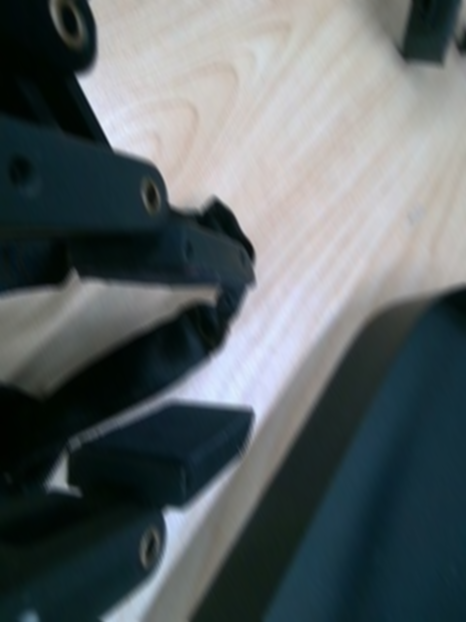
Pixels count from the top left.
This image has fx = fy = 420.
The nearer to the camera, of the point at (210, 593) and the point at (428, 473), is the point at (210, 593).
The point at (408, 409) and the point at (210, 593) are 11.1 cm apart.
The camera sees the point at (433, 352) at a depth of 20.1 cm.
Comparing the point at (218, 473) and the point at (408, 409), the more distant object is the point at (408, 409).
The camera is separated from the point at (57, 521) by 6.5 cm.
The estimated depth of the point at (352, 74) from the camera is 20.9 cm.
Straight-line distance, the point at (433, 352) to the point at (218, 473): 15.4 cm.
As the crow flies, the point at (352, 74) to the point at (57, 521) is 22.6 cm.
